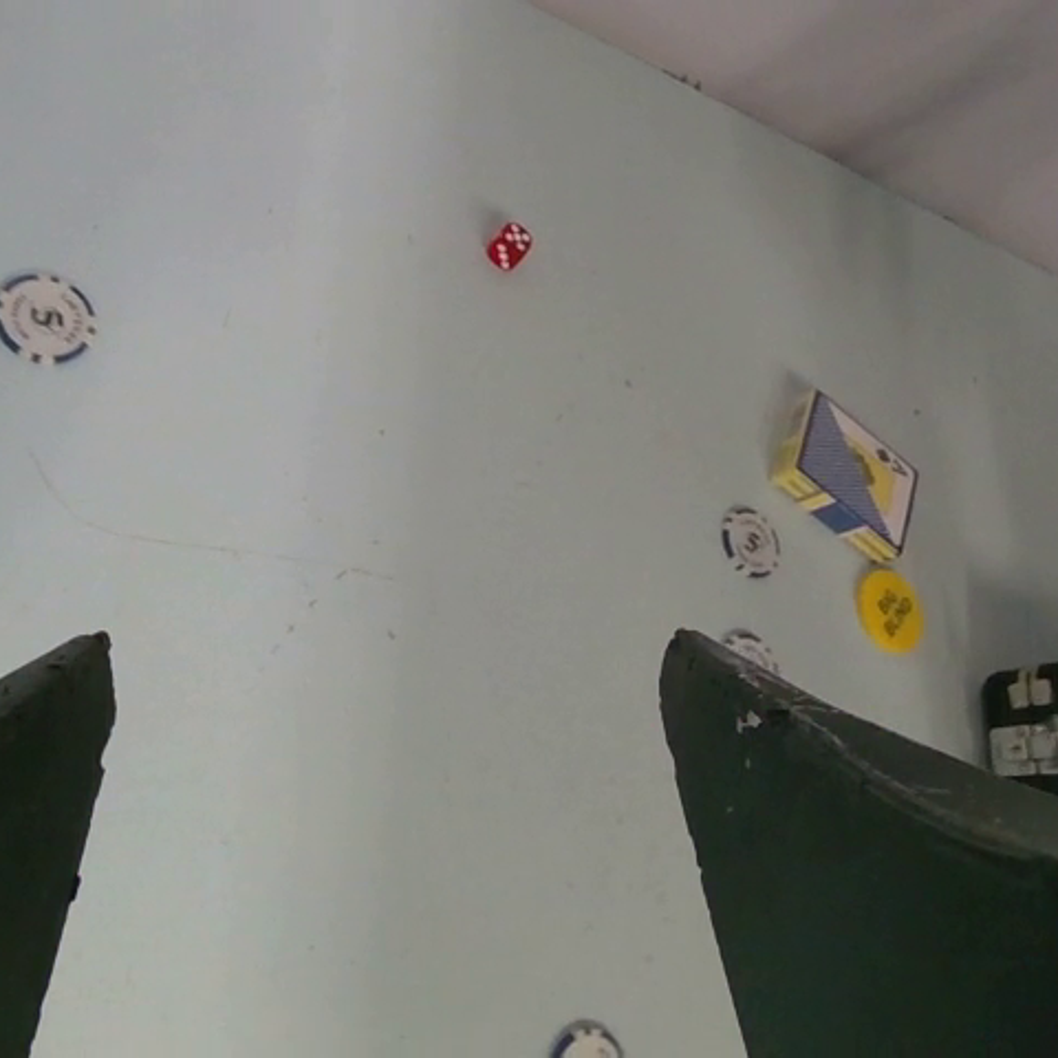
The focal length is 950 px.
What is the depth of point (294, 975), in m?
0.362
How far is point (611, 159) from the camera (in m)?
0.573
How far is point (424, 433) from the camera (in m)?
0.459
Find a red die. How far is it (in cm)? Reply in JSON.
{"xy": [512, 241], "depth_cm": 49.9}
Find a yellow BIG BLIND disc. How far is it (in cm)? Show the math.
Position in the image: (889, 600)
Edge pixels: (890, 569), (890, 651)
Size in pixels = 651 - 569 = 82 px
Physical size ~ 5.0 cm
Depth = focal length * physical size / size in pixels = 950 * 5.0 / 82 = 57.9 cm
